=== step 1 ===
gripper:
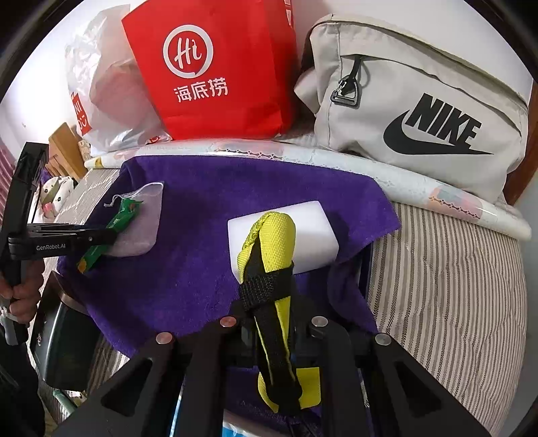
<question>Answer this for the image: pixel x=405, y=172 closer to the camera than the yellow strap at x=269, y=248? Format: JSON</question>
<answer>{"value": false}</answer>
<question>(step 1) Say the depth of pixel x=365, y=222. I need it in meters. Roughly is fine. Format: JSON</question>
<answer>{"value_m": 0.16}</answer>
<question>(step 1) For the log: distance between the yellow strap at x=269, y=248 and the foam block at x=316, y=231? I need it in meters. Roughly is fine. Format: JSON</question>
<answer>{"value_m": 0.06}</answer>
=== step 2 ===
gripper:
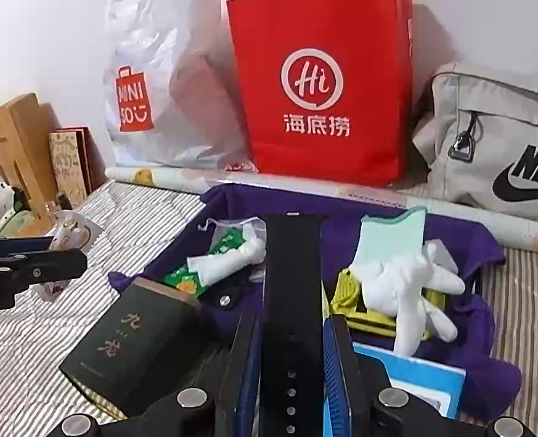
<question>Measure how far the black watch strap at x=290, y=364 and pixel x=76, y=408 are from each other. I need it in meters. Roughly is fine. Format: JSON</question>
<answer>{"value_m": 0.30}</answer>
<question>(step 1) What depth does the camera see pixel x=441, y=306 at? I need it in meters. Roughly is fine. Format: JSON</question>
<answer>{"value_m": 0.14}</answer>
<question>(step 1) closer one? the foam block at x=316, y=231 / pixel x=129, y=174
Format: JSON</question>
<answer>{"value": "foam block at x=316, y=231"}</answer>
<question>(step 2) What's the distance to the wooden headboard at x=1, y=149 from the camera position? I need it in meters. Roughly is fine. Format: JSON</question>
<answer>{"value_m": 1.03}</answer>
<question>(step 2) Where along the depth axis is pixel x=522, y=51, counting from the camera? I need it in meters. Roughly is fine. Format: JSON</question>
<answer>{"value_m": 0.42}</answer>
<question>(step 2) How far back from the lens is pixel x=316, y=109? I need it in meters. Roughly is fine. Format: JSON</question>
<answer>{"value_m": 0.49}</answer>
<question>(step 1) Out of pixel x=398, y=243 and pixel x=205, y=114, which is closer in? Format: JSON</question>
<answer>{"value": "pixel x=398, y=243"}</answer>
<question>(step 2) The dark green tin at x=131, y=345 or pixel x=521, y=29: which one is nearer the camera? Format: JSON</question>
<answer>{"value": "dark green tin at x=131, y=345"}</answer>
